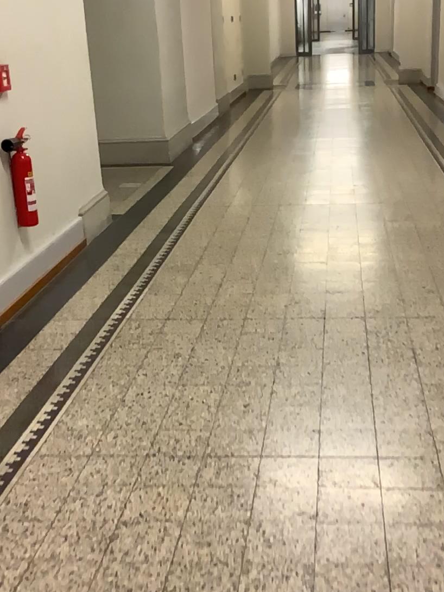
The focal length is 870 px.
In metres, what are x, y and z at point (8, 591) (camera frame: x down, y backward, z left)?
(0.79, -2.37, 0.57)

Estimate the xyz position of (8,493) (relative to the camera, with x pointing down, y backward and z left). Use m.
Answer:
(0.64, -2.85, 0.69)

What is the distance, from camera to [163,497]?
279 centimetres

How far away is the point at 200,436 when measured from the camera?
317cm

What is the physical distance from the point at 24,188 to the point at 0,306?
666mm

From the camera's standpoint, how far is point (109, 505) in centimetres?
276

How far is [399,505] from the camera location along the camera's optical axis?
264 cm

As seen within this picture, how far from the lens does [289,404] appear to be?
11.1 feet

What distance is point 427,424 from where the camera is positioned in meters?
3.15

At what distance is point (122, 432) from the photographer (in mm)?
3229

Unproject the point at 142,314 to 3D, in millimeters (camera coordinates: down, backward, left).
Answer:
(94, -4459, 405)

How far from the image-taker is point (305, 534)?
2535 millimetres

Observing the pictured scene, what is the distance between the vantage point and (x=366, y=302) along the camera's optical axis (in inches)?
176
